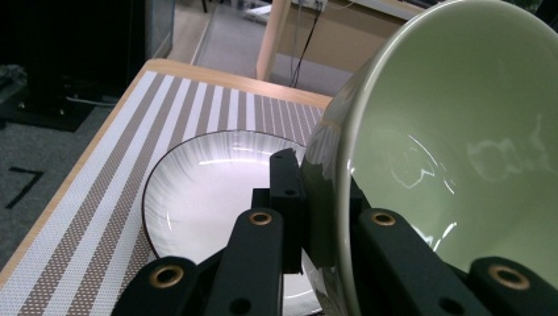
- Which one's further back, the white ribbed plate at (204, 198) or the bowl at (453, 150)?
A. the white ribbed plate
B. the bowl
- A
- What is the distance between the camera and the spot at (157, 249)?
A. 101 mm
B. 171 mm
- B
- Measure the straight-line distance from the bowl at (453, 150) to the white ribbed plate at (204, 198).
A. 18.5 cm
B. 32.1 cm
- A
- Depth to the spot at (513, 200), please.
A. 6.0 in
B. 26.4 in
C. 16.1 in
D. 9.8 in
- A
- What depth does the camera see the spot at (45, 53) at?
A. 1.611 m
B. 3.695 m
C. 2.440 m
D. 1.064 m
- D
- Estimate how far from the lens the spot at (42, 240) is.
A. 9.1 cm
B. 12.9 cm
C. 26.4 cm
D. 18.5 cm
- D
